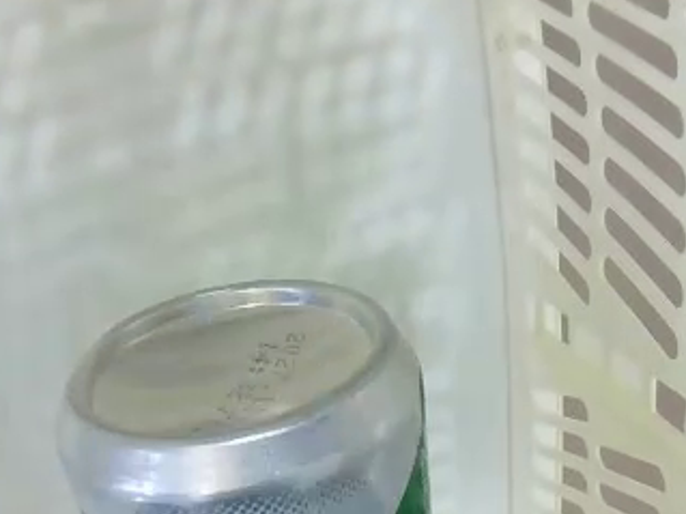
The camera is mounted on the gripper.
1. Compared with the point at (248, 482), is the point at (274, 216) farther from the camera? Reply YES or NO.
YES
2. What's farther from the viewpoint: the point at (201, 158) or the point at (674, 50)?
point at (201, 158)
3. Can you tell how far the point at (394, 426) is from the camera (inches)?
4.0
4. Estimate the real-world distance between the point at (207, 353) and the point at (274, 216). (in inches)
4.1
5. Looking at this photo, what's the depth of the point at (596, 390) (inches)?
7.6
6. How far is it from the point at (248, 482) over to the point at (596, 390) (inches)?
5.1
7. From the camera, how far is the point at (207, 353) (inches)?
4.3
